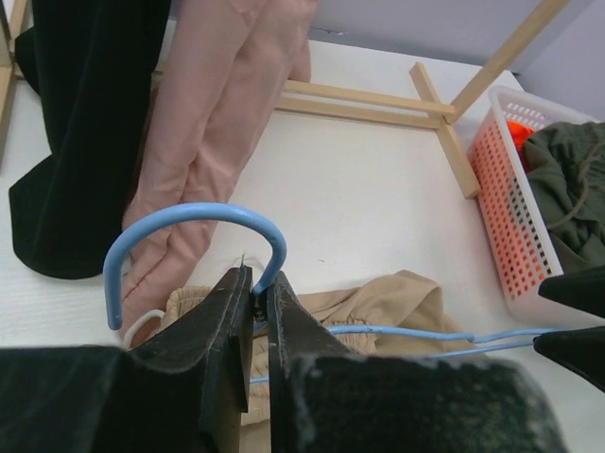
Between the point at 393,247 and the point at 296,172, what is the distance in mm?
150

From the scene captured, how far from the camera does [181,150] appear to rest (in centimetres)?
21.4

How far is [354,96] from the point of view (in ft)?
1.86

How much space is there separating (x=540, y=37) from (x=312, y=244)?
731 millimetres

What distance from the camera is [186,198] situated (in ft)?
0.82

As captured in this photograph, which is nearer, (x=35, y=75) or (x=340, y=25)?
(x=35, y=75)

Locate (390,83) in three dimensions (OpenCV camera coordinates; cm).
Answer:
(14.6, -24.0, 70.0)

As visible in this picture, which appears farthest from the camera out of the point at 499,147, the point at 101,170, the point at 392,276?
the point at 499,147

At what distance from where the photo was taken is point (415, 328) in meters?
0.40

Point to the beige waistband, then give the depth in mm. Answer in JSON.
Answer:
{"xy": [378, 293], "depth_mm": 367}

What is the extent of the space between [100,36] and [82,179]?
9.3cm

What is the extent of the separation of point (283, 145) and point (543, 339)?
1.184 ft

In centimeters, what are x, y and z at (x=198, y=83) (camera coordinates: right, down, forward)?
(-5.0, -6.8, 19.2)

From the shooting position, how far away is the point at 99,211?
11.01 inches

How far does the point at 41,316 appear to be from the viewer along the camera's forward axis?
12.49 inches

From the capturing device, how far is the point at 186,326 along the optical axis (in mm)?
88

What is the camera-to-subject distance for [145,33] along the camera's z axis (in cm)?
19.8

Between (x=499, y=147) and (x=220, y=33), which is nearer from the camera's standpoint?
(x=220, y=33)
